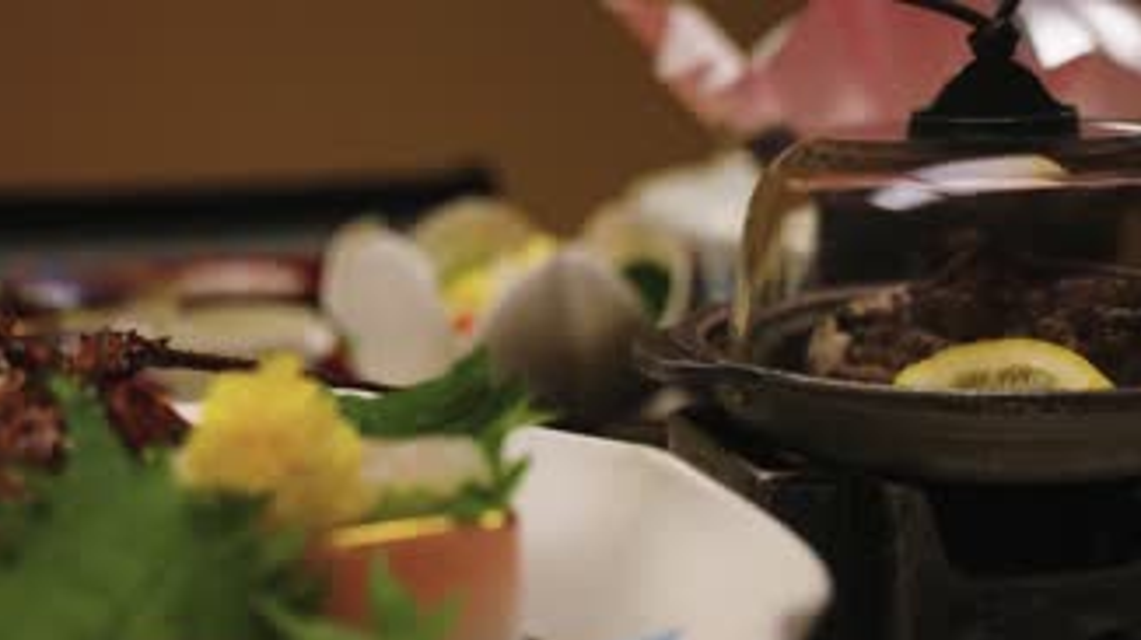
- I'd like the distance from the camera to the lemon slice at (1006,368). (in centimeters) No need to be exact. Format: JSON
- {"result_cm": 58}
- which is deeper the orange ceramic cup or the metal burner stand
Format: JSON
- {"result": "metal burner stand"}
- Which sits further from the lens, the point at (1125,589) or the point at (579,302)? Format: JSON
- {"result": "point at (579,302)"}
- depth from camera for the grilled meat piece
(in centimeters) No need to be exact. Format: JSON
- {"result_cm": 61}
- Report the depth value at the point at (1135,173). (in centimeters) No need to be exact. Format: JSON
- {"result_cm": 61}
